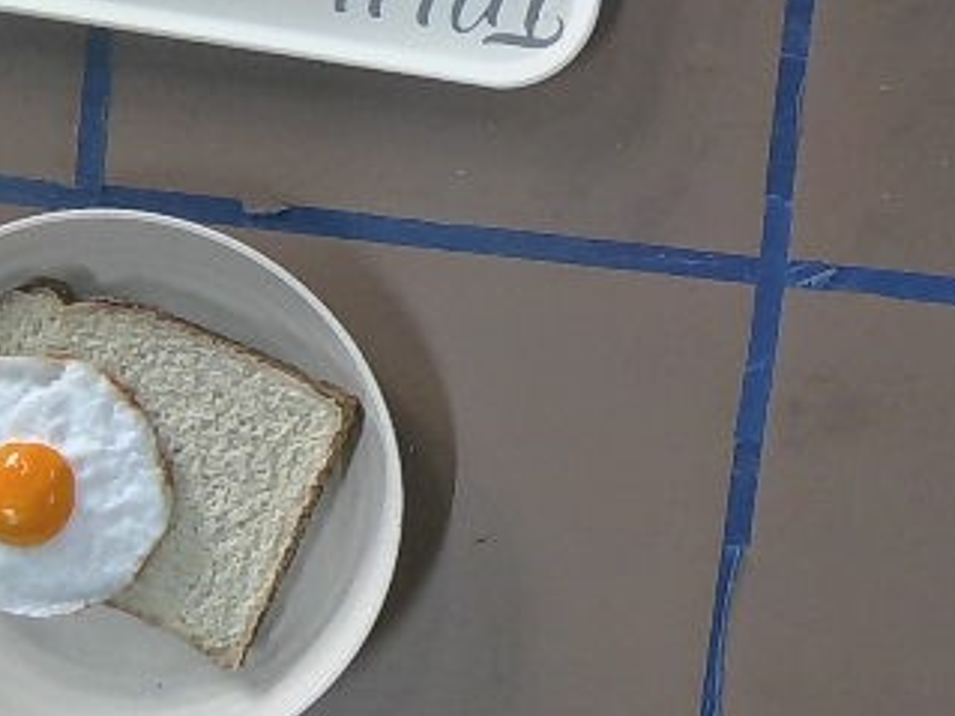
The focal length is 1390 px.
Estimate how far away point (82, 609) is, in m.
0.514
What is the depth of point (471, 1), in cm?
49.4
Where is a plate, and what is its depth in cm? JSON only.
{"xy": [97, 693], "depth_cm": 50.8}
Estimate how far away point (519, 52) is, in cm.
49.5
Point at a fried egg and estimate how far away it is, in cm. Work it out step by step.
Position in the image: (28, 480)
Edge pixels: (31, 358), (31, 615)
Span in pixels = 615 - 358 = 257 px
Actual span ≈ 9.0 cm
Depth = focal length · actual span / span in pixels = 1390 · 9.0 / 257 = 48.7 cm
